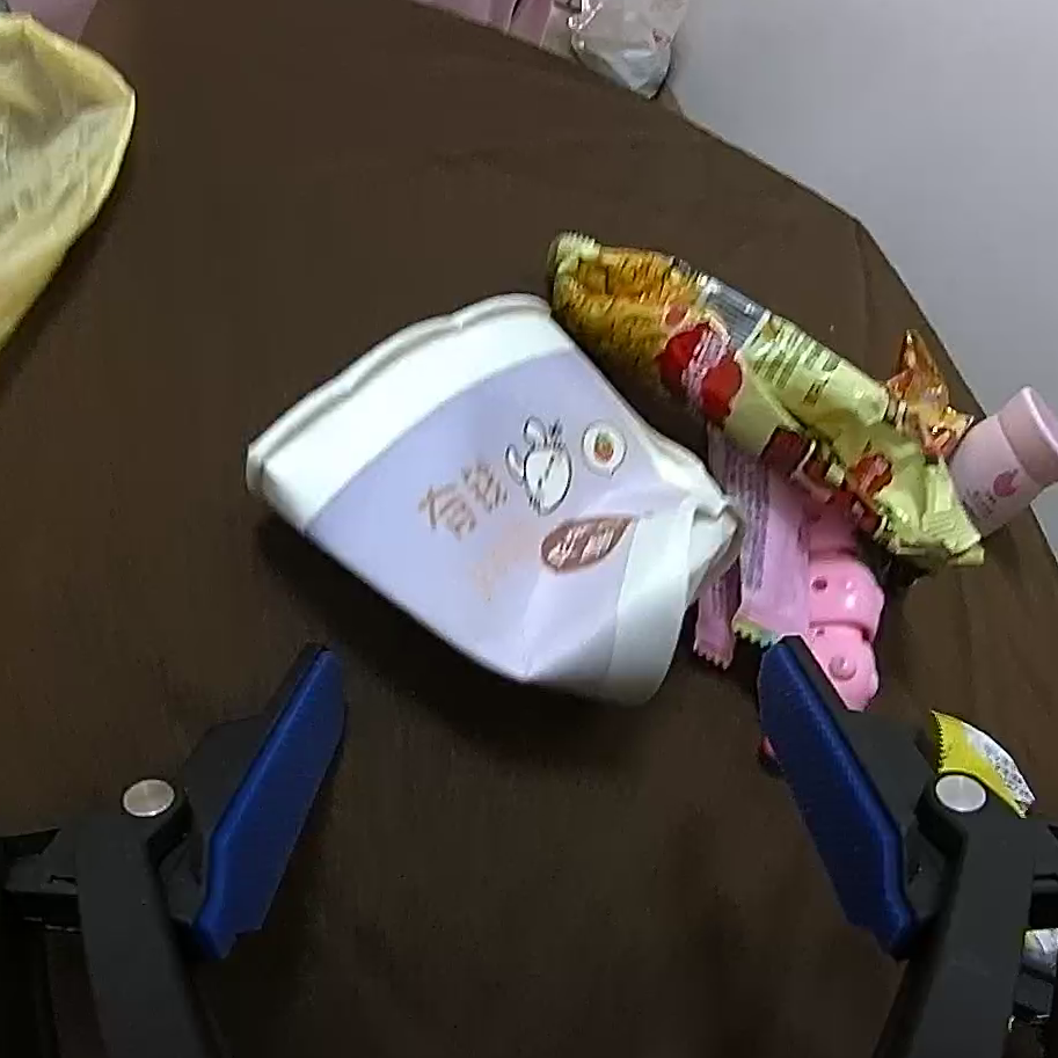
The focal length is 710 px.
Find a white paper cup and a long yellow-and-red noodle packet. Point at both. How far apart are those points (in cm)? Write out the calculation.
White paper cup: at (496, 479), depth ≈ 13.8 cm
Long yellow-and-red noodle packet: at (764, 388), depth ≈ 18.0 cm
Offset across the image ≈ 7.0 cm
Depth offset = 18.0 − 13.8 = 4.2 cm
Distance = √(offset across the image² + depth offset²) = √(7.0² + 4.2²) = 8.2 cm
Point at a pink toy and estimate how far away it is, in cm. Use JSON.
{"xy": [840, 621], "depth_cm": 17.3}
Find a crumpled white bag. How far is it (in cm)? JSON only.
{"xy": [622, 4], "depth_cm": 149.1}
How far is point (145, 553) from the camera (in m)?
0.11
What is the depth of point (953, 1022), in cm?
4.0
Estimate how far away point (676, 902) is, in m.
0.13
